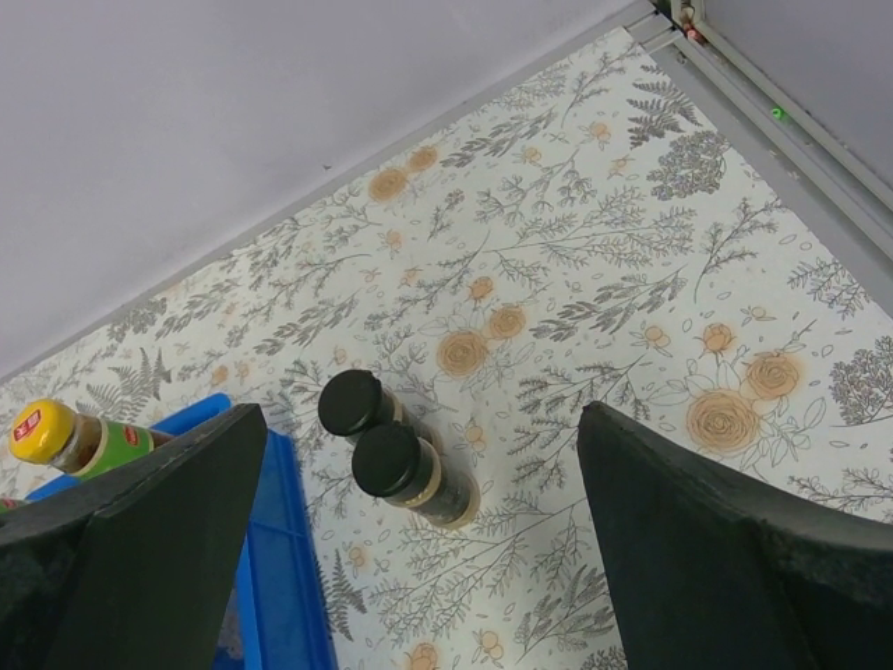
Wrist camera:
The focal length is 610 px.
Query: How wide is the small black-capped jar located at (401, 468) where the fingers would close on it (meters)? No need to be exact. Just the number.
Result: 0.04
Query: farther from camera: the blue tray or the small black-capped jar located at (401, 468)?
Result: blue tray
